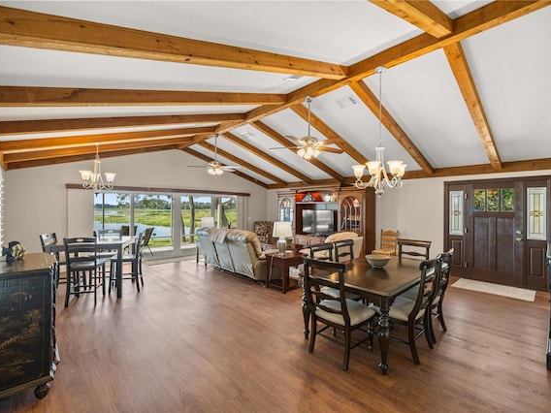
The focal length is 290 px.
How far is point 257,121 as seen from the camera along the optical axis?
242 inches

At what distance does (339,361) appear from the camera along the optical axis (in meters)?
2.73

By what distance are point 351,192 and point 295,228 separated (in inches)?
87.9

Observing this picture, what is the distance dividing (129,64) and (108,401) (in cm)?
289

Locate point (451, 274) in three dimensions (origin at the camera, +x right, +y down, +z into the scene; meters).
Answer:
(3.74, 1.45, 5.99)

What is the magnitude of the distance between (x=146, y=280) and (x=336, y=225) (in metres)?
4.92

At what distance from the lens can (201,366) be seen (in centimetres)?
267

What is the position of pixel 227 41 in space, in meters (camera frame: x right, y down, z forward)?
(-0.43, -1.48, 2.62)

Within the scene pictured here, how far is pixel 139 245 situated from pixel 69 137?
236cm

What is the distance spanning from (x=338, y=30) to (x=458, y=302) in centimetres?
415

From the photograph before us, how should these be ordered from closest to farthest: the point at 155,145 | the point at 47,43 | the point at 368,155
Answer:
the point at 47,43 < the point at 368,155 < the point at 155,145

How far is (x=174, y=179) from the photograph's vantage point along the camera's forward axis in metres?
8.48

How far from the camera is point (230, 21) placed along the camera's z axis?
2319 millimetres

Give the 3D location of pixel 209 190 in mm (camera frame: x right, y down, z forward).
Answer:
(-2054, -500, 9133)

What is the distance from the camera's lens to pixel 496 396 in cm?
218

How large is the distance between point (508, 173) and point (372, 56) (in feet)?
13.0

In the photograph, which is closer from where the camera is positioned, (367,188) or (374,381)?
(374,381)

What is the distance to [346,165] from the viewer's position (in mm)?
7192

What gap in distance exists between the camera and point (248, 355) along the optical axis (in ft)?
9.40

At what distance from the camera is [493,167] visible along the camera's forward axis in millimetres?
5312

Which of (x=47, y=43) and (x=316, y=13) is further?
(x=316, y=13)

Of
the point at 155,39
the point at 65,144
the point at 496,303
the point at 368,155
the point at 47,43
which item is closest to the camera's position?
the point at 47,43

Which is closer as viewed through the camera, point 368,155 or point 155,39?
point 155,39
